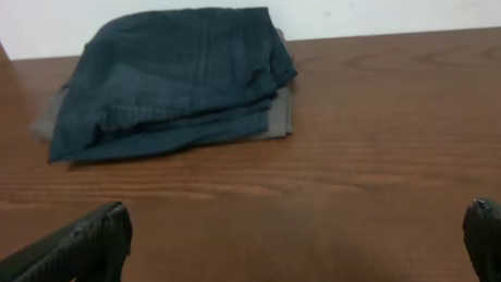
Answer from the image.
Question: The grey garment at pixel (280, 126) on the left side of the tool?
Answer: Yes

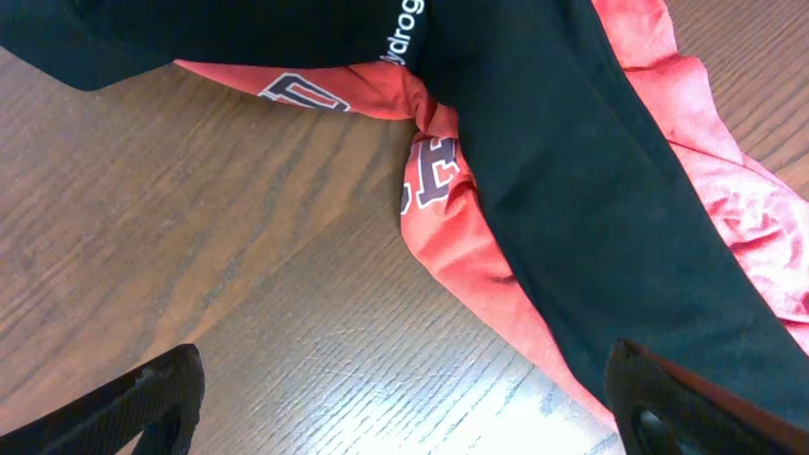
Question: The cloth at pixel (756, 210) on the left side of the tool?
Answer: No

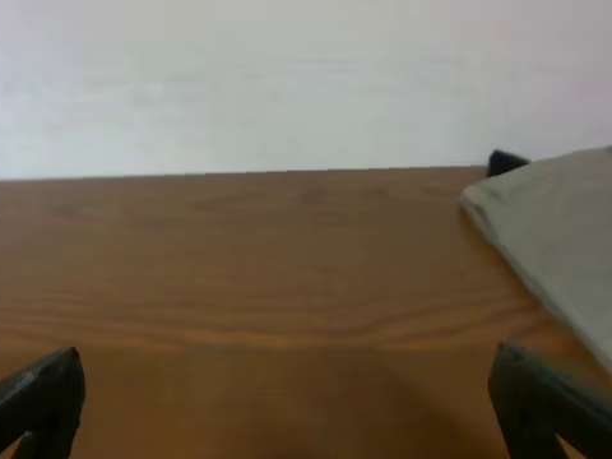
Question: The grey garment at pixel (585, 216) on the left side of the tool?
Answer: No

